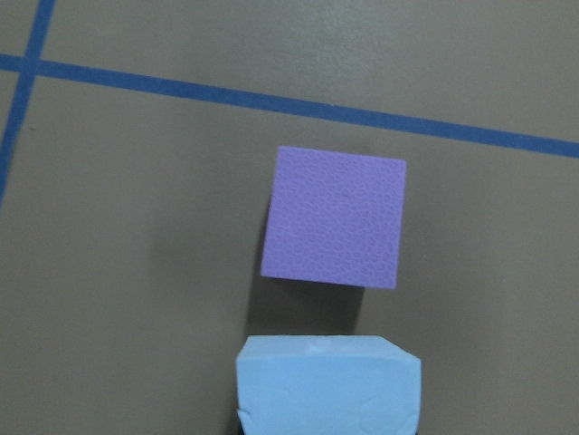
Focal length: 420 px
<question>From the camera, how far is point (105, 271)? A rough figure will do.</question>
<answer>Its depth is about 24 cm.</answer>
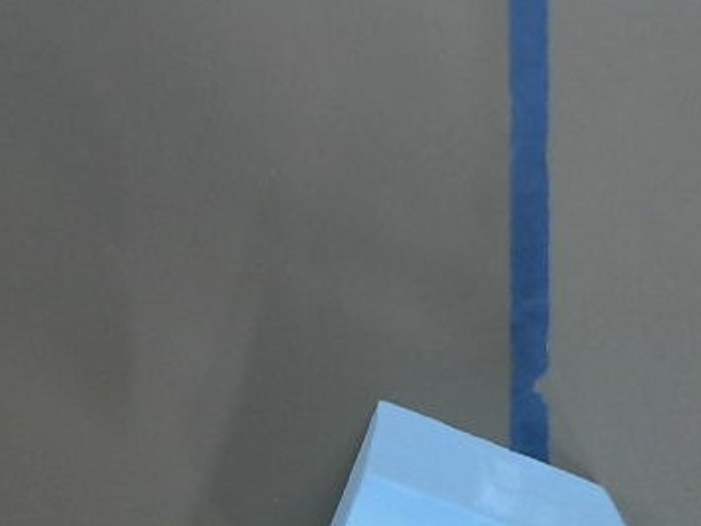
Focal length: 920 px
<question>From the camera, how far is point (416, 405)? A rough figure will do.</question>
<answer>Its depth is about 23 cm.</answer>
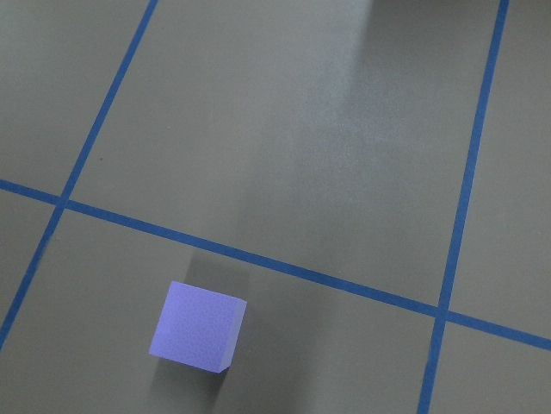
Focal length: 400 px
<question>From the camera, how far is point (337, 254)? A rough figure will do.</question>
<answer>Its depth is about 40 cm.</answer>
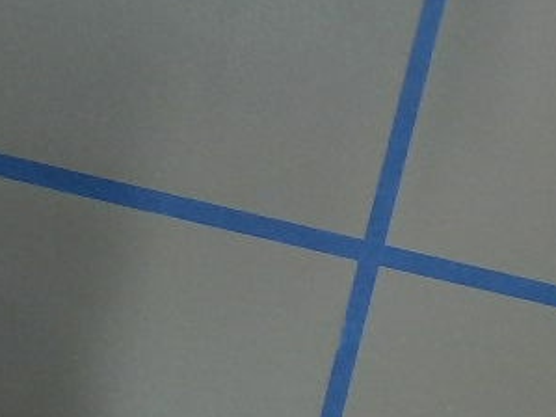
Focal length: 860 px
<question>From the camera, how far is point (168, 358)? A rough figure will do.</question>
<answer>Its depth is about 38 cm.</answer>
